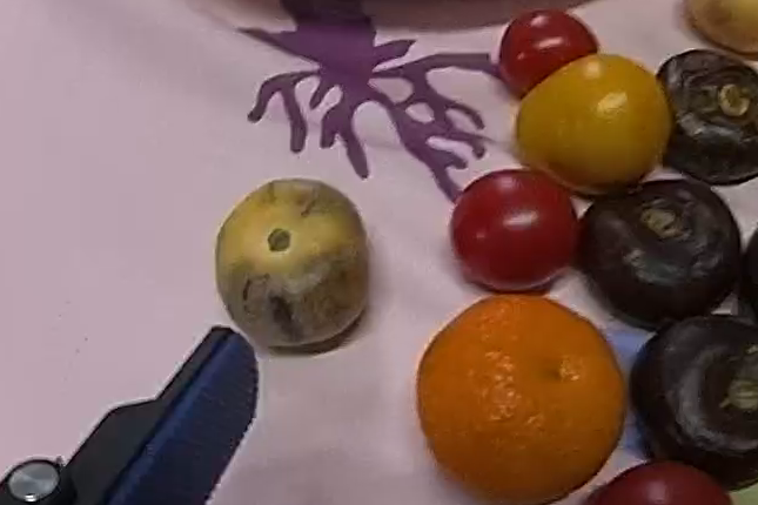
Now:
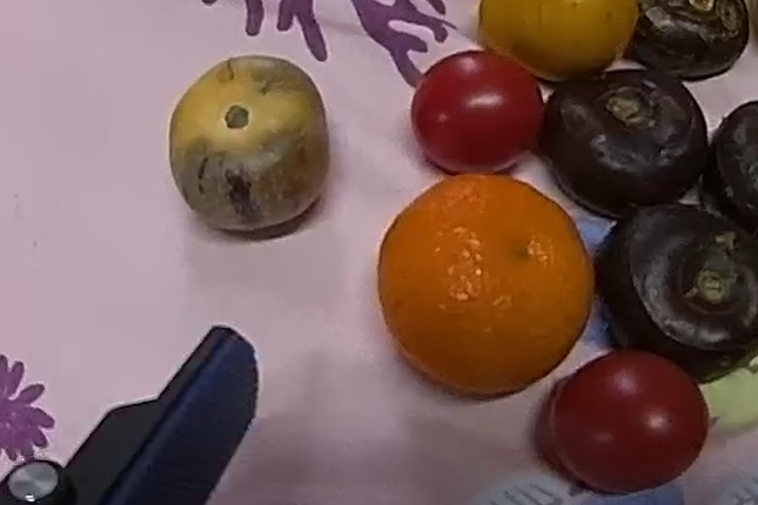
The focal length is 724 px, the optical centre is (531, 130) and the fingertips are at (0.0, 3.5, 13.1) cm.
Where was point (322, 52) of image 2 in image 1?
[364, 169]
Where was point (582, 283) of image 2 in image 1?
[614, 399]
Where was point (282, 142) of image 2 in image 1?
[323, 264]
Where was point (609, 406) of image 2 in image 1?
out of view
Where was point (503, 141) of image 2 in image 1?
[539, 260]
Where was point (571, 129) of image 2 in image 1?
[606, 245]
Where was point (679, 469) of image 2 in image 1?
out of view
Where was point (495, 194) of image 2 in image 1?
[527, 316]
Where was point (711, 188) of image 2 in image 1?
[746, 296]
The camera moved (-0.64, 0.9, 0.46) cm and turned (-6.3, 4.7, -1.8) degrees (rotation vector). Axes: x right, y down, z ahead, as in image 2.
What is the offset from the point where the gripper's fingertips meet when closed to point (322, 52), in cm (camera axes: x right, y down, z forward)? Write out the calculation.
Match in image 1: (364, 169)
Lens distortion: too large to triangulate
Depth ~ 19.8 cm
Right of the camera ~ -5.9 cm
Down from the camera ~ -2.2 cm
From the fingertips = (right, down, depth) - fingertips = (-5.9, -2.2, 19.8) - (0.0, 3.5, 13.1) = (-5.9, -5.7, 6.7) cm
Between the fingers? no
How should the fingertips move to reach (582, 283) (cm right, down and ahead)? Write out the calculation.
Match in image 1: (614, 399)
Lens distortion: too large to triangulate
Depth ~ 14.3 cm
Right of the camera = (x - centre x) * depth / focal length = (582 - 531) * 14.3 / 724 = 1.0 cm
Down from the camera = (y - centre y) * depth / focal length = (283 - 130) * 14.3 / 724 = 3.0 cm
From the fingertips = (right, down, depth) - fingertips = (1.0, 3.0, 14.3) - (0.0, 3.5, 13.1) = (1.0, -0.5, 1.2) cm
Between the fingers? maybe
